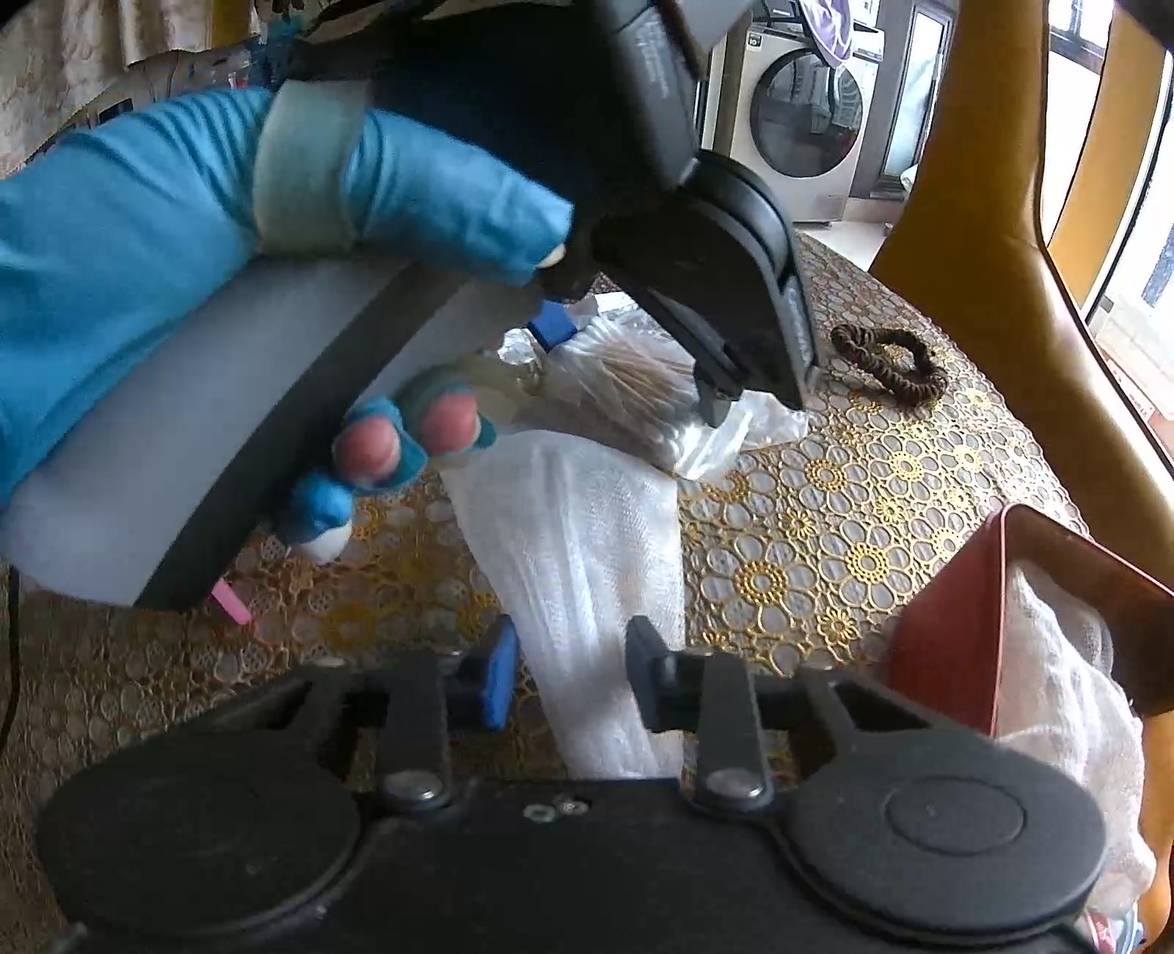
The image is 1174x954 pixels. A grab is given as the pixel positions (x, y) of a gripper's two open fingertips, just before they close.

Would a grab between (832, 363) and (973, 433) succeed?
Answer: No

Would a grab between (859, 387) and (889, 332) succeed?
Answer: Yes

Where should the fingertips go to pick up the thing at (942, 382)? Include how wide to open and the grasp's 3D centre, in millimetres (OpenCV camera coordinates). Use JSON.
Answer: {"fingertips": [[812, 343], [953, 409]], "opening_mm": 89, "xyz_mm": [167, -67, 258]}

